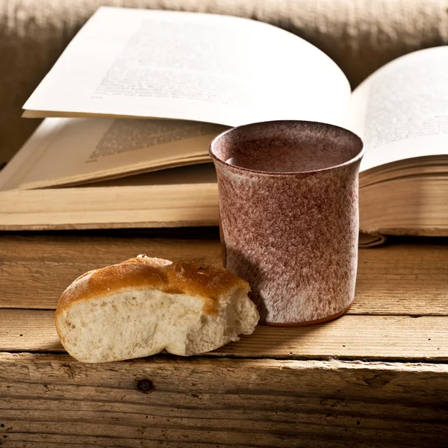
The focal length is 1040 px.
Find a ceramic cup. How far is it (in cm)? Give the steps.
Pixel: (290, 216)
Edges: (277, 121), (307, 324)
Span in the image = √((307 - 277)² + (324 - 121)²) = 205 px
True span ≈ 10.5 cm
Distance from the camera = focal length × true span / span in the image = 1040 × 10.5 / 205 = 53.3 cm
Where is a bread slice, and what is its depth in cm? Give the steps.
Pixel: (153, 310)
Edges: (56, 318), (253, 303)
Span in the image = √((253 - 56)² + (318 - 303)²) = 198 px
True span ≈ 9.8 cm
Distance from the camera = focal length × true span / span in the image = 1040 × 9.8 / 198 = 51.5 cm
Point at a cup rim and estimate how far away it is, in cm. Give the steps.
Pixel: (286, 173)
Edges: (208, 148), (364, 148)
Span in the image = 364 - 208 = 156 px
True span ≈ 7.8 cm
Distance from the camera = focal length × true span / span in the image = 1040 × 7.8 / 156 = 52.0 cm
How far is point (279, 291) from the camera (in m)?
0.531
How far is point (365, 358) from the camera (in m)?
0.519
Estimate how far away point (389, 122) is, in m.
0.668
